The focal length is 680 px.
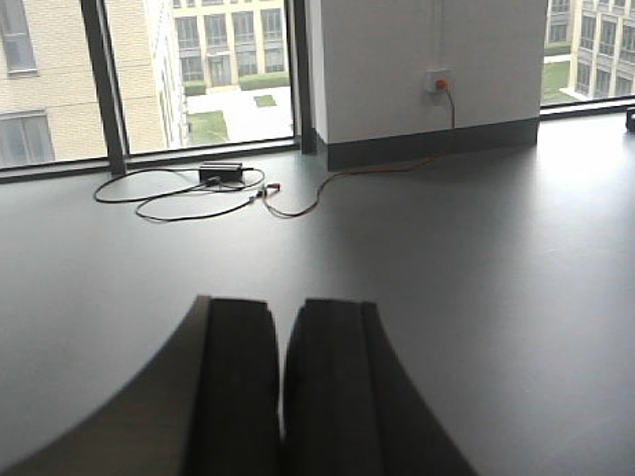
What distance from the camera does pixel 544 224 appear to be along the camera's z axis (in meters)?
2.159

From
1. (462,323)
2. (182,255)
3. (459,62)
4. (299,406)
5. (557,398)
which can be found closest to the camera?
(299,406)

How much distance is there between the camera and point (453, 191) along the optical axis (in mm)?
2420

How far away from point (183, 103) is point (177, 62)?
177mm

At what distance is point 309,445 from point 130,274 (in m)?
1.992

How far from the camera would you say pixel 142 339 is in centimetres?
170.0

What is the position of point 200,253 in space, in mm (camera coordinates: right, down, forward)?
(-364, 49, 2099)

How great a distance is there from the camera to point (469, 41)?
259.3 cm

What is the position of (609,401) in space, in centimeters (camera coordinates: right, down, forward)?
(58.3, 32.5, 144.7)

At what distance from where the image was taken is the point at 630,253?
1.977m

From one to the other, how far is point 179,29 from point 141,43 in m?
0.169

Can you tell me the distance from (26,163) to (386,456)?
2.998 m

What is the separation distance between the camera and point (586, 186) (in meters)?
2.409

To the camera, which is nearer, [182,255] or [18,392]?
[18,392]

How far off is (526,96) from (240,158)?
117.7 centimetres

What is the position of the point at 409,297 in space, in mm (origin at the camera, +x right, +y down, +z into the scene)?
(241, 155, 1816)

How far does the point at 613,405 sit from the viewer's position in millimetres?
1439

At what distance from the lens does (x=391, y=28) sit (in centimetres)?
251.8

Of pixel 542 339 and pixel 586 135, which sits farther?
pixel 586 135

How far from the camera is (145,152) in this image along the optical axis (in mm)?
2879

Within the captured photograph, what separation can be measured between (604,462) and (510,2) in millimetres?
1814

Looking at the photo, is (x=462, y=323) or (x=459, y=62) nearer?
(x=462, y=323)

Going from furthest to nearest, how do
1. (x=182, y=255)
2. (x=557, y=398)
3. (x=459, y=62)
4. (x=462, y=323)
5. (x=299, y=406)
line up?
1. (x=459, y=62)
2. (x=182, y=255)
3. (x=462, y=323)
4. (x=557, y=398)
5. (x=299, y=406)
